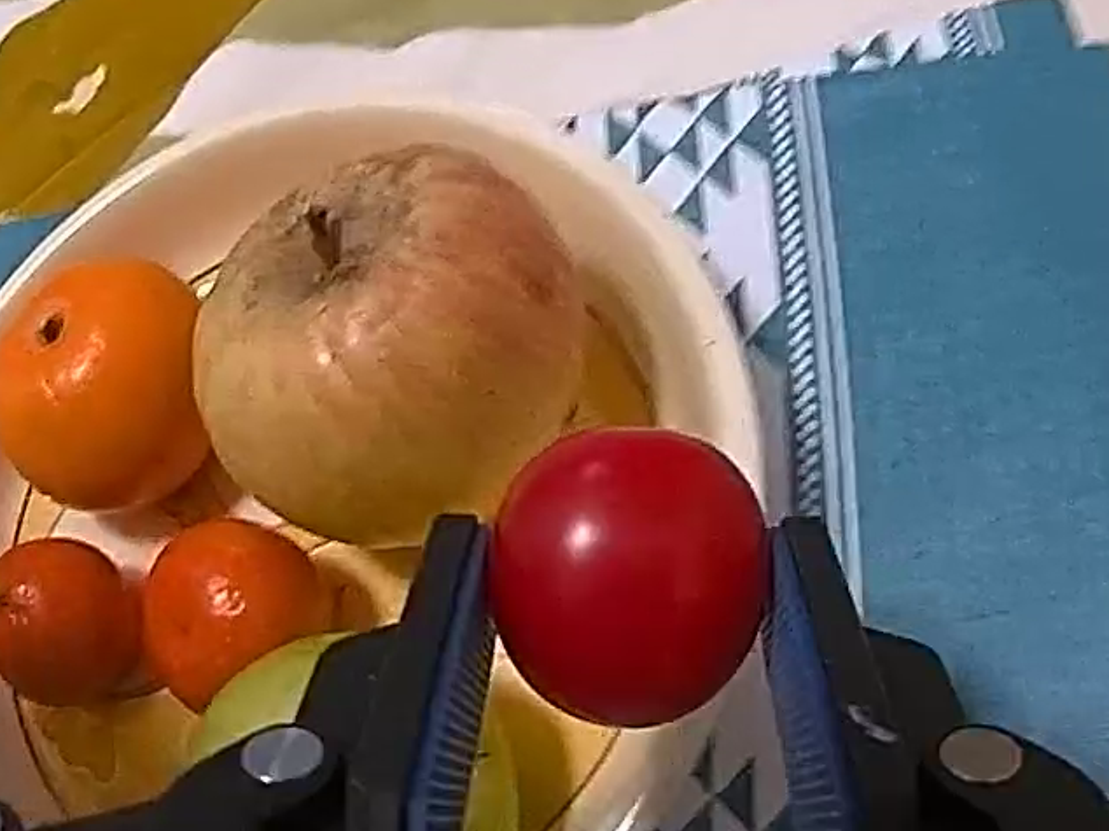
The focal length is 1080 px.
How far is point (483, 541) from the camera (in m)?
0.114
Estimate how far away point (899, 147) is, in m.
0.231
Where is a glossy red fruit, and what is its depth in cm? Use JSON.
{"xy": [632, 565], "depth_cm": 10.6}
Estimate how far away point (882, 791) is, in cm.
7.2
